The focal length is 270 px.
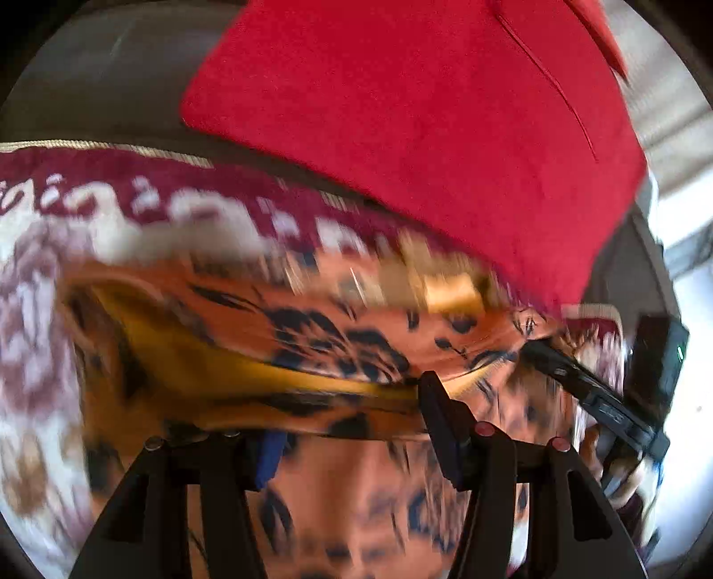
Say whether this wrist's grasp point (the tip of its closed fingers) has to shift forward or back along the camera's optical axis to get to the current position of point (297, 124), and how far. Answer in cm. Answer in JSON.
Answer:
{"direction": "forward", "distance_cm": 4.8}

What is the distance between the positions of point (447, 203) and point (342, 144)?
0.134 meters

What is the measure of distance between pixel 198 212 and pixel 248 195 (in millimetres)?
38

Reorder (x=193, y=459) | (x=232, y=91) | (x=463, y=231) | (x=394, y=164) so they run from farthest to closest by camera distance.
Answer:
(x=463, y=231), (x=394, y=164), (x=232, y=91), (x=193, y=459)

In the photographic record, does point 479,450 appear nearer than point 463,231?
Yes

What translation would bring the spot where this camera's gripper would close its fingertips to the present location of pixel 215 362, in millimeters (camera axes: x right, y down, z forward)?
(-58, -11, -30)

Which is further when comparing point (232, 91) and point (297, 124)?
point (297, 124)

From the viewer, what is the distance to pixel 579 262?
39.8cm

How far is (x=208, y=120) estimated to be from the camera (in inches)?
5.92

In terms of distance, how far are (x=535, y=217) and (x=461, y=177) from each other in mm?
150

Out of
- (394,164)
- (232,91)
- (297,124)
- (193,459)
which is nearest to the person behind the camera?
(193,459)

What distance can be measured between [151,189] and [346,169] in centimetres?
16.0

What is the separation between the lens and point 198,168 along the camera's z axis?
0.501 feet

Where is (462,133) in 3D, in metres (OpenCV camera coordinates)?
(0.110, -0.176, 0.225)

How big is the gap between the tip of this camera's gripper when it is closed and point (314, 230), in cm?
10.0

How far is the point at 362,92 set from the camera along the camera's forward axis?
17.6cm

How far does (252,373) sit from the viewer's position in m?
0.103

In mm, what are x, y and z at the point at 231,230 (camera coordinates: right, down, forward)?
(-72, -43, 143)

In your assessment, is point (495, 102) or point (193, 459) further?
point (495, 102)

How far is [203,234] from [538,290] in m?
0.487

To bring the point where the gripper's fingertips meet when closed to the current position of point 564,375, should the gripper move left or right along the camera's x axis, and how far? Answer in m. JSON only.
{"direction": "right", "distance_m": 0.179}

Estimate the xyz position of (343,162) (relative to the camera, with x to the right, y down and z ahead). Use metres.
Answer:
(-0.011, -0.125, 0.215)

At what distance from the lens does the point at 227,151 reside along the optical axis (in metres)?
0.177

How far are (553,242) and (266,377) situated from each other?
0.445 m

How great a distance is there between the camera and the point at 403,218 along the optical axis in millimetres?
271

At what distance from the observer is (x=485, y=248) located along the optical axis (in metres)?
0.322

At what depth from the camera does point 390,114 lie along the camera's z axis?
0.646 ft
